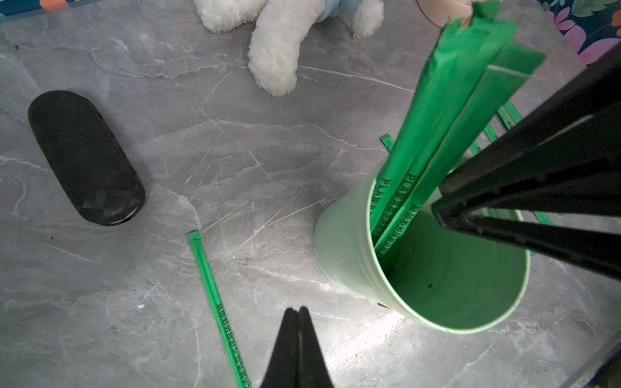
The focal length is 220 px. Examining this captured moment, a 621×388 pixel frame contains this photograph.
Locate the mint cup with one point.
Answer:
[345, 242]

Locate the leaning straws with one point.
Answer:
(437, 117)

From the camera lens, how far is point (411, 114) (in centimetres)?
9.6

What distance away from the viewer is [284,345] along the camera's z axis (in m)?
0.071

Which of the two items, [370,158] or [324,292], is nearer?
[324,292]

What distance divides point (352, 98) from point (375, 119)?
1.78 inches

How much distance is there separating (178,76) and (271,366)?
352 millimetres

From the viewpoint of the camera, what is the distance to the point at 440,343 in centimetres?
25.8

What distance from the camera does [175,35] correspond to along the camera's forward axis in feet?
1.044

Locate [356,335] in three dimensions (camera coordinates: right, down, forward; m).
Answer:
(0.065, 0.152, 0.250)

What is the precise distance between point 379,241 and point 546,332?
0.306 m

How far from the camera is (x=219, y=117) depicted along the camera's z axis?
0.295 m

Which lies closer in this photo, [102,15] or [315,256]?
[315,256]

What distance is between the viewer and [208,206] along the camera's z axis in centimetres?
26.5

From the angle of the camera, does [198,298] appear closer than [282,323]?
No

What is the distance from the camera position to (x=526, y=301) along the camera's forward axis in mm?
282

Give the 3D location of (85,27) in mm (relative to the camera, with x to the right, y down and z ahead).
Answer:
(-302, -221, 305)

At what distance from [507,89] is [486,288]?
0.118 metres

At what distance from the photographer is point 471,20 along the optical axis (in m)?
0.077
